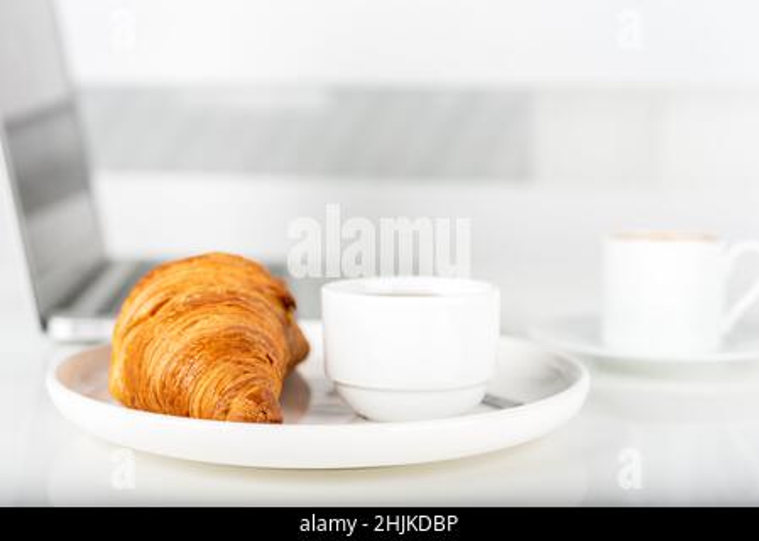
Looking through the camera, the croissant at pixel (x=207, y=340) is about 68.9 centimetres away.
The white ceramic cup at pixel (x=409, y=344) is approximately 7.9 centimetres in width.
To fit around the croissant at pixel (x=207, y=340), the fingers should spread 8.8 centimetres.
